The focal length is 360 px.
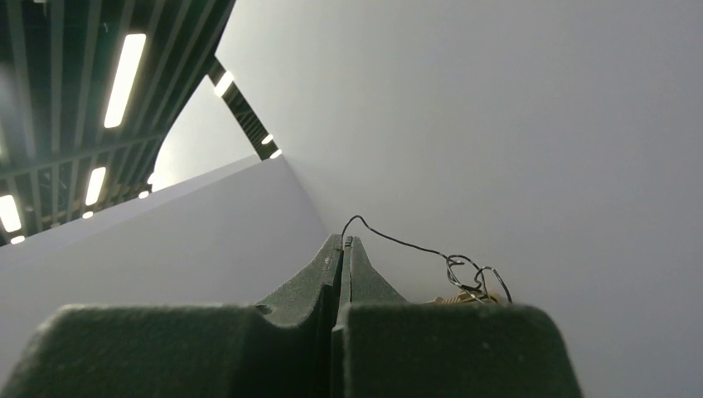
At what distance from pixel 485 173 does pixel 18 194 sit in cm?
447.0

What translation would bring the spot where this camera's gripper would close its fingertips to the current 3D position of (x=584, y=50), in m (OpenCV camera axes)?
(0.283, -0.198, 0.286)

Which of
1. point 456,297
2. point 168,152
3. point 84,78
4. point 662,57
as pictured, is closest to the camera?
point 662,57

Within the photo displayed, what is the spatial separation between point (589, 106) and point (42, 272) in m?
0.919

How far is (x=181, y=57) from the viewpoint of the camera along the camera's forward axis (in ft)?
10.266

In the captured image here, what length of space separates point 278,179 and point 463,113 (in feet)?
1.837

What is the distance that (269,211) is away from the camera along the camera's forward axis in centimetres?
93.0

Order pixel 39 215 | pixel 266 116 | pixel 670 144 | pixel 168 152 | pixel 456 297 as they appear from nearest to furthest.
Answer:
pixel 670 144 < pixel 456 297 < pixel 266 116 < pixel 168 152 < pixel 39 215

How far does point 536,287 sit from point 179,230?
73.1 centimetres

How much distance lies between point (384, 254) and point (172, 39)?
297.2 centimetres

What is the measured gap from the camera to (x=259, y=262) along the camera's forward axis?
34.32 inches

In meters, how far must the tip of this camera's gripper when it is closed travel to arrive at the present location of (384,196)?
0.647

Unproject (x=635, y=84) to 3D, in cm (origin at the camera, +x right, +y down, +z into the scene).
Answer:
(32.4, -13.2, 41.5)

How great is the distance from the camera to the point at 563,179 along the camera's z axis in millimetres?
518

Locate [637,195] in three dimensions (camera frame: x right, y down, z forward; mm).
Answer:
(363, -3, 462)

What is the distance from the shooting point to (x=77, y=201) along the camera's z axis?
399.1 centimetres

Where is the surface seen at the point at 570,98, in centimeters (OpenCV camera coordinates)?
(27.9, -13.0, 46.8)

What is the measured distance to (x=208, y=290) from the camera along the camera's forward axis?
0.785 metres

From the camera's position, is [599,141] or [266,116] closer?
[599,141]

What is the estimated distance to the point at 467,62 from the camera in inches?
21.47

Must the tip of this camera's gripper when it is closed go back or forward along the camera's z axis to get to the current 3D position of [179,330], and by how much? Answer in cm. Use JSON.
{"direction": "back", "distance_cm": 11.7}

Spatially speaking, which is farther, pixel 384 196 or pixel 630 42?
pixel 384 196

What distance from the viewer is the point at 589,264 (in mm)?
544

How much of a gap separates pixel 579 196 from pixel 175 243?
0.769 metres

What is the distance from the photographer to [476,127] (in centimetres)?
58.0

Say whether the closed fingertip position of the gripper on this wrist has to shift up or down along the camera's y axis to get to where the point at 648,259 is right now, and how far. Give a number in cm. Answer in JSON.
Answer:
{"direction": "down", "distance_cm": 6.7}
